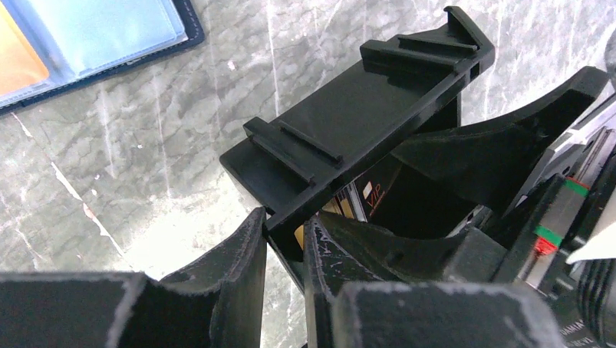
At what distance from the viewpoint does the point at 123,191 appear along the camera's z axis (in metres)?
0.194

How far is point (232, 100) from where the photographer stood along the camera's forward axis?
214mm

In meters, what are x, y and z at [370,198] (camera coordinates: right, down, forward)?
(0.046, 0.018, 0.244)

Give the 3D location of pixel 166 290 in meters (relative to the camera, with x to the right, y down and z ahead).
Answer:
(-0.014, 0.012, 0.033)

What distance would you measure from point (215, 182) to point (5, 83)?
0.115 metres

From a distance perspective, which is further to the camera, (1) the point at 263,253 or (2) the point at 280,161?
(2) the point at 280,161

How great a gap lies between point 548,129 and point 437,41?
70 millimetres

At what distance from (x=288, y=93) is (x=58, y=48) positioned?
13.0cm

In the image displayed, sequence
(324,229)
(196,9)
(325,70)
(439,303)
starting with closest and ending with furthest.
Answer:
1. (439,303)
2. (324,229)
3. (196,9)
4. (325,70)

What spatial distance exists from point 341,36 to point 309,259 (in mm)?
196

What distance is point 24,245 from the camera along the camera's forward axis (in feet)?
0.579

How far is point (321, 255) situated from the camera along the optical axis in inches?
3.59

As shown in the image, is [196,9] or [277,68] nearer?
[196,9]

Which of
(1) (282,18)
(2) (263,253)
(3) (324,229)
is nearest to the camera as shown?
(2) (263,253)

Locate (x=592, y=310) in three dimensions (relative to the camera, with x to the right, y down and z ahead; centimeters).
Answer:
(10.3, 4.9, 12.0)

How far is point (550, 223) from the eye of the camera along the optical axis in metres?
0.105

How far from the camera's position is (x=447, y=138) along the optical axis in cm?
19.5

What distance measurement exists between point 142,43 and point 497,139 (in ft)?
0.640

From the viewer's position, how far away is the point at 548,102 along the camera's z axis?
0.151m

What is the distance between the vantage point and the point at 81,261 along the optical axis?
19.1 cm

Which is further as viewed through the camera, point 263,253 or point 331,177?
point 331,177

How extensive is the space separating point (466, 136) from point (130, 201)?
0.200 m

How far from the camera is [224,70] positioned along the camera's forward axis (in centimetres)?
20.8
